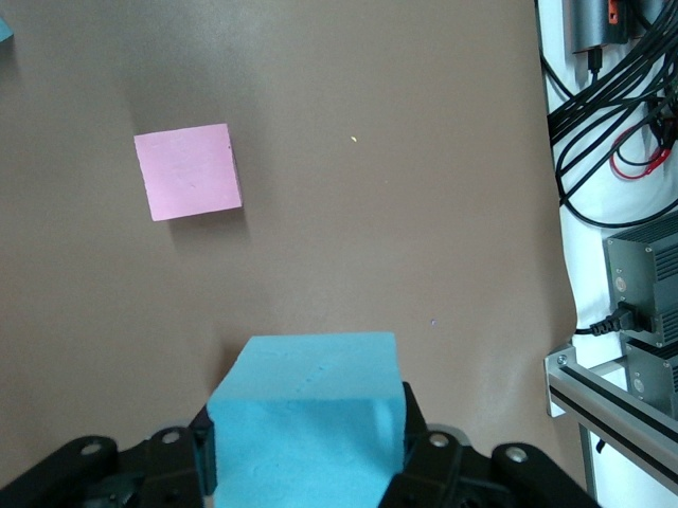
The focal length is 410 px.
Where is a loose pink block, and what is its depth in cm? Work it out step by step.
Position in the image: (189, 171)
Opposite edges: (143, 179), (234, 163)
Size in pixels = sqrt((234 - 143)^2 + (179 - 163)^2) = 92 px
True size: about 6.2 cm
Distance = focal length * true size / size in pixels = 410 * 6.2 / 92 = 27.6 cm
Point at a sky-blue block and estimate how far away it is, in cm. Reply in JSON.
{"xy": [309, 418], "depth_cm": 12.0}
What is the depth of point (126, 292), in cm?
34.8
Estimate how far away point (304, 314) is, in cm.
38.7
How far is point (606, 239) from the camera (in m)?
0.45
